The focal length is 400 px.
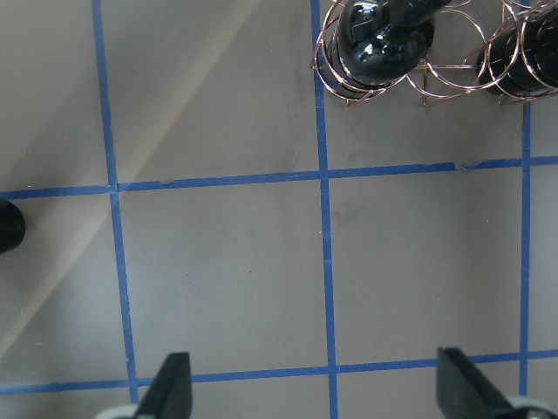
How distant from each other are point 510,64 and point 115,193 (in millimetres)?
428

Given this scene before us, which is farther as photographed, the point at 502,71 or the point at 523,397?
the point at 523,397

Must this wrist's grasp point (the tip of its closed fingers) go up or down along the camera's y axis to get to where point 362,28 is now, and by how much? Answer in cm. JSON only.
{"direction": "up", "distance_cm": 18.8}

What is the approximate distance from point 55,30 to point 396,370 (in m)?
0.561

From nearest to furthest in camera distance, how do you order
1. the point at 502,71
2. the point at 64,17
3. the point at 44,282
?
the point at 502,71 → the point at 64,17 → the point at 44,282

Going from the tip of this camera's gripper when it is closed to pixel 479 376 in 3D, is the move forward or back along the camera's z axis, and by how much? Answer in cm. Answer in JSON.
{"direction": "back", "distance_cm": 3.8}

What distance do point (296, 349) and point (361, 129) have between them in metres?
0.274

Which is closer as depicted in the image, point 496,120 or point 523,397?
point 496,120

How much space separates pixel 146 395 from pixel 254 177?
36.2 centimetres

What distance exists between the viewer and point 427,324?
0.490 metres

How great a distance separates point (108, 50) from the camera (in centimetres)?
44.8

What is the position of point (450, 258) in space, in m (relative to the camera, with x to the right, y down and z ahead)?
(0.198, 0.062, 0.482)

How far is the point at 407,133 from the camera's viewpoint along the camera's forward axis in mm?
464

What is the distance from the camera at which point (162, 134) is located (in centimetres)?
46.0

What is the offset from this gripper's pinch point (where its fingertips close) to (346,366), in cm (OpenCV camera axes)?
(6.6, 13.6, 33.5)

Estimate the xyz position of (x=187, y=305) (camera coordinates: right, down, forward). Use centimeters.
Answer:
(-11.7, 11.9, 48.3)

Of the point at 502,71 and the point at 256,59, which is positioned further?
the point at 256,59

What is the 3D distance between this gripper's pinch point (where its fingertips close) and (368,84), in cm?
24.2

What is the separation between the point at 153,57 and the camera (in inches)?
17.71

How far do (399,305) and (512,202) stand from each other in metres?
0.179

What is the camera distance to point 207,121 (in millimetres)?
459

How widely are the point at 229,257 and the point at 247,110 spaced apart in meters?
0.172

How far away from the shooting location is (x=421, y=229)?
0.477 metres

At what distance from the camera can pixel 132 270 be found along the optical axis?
1.564 ft

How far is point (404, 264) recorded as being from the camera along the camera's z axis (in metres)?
0.481

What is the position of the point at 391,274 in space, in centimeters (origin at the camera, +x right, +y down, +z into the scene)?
(12.8, 8.1, 48.2)

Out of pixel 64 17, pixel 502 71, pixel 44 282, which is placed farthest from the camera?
pixel 44 282
